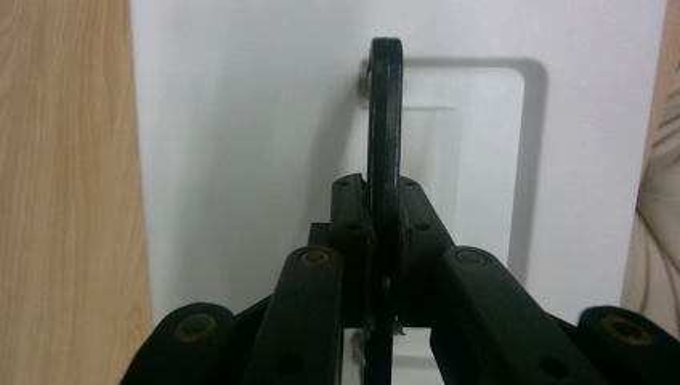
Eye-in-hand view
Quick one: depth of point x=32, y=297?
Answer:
~35.4 centimeters.
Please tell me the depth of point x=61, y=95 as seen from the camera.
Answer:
~33.0 centimeters.
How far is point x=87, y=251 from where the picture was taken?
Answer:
~34.2 centimeters.
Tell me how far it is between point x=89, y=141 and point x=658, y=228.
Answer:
~54.4 centimeters.
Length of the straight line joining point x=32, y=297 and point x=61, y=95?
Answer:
~20.8 centimeters.
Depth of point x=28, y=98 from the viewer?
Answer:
~33.5 centimeters.
